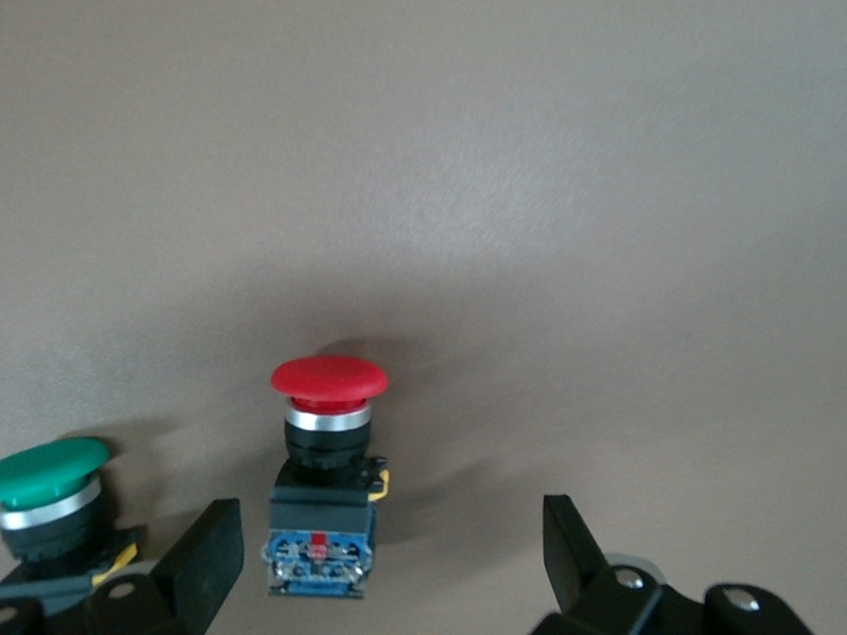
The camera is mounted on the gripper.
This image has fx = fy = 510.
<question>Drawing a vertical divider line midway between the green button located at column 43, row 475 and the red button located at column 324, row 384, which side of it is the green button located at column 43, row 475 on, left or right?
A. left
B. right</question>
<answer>A.</answer>
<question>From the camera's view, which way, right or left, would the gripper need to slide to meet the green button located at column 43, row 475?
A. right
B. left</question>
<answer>B.</answer>
